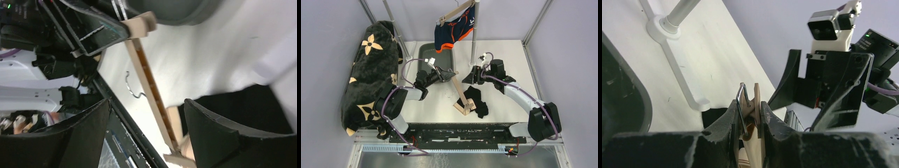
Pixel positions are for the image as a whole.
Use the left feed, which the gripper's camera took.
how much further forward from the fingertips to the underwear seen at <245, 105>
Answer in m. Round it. About 0.04 metres
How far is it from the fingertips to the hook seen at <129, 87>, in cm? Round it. About 31 centimetres
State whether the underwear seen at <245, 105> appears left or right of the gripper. Right
